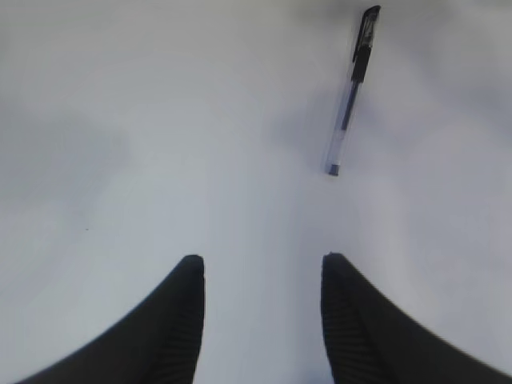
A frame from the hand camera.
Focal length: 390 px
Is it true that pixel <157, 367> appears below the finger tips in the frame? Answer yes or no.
Yes
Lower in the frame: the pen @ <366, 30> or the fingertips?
The fingertips
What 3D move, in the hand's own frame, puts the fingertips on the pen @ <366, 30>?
Right by 9.0 centimeters / up by 7.0 centimeters / forward by 25.8 centimeters
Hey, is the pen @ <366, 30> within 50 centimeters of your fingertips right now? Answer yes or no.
Yes
